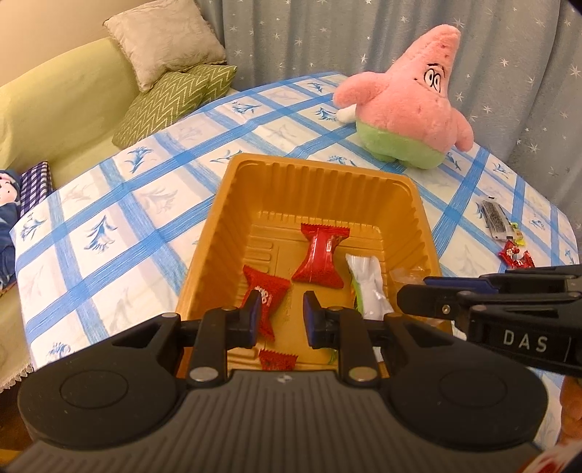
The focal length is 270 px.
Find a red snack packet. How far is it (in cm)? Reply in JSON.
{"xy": [316, 270], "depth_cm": 25.5}
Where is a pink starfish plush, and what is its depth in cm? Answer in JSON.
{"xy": [407, 119], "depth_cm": 31.7}
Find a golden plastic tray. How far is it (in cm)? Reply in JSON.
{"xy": [263, 201], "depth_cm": 31.7}
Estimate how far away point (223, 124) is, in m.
0.45
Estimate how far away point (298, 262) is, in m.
0.29
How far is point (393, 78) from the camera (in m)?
0.32
